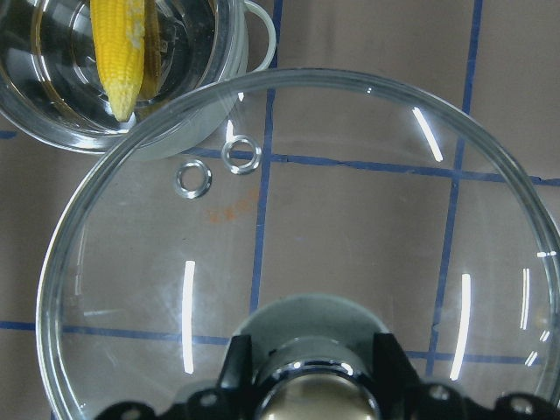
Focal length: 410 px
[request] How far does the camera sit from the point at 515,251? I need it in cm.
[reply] 51.4 centimeters
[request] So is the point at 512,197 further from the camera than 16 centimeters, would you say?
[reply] yes
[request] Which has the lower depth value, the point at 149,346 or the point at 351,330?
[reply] the point at 351,330
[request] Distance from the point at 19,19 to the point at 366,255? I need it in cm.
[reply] 45.0 centimeters
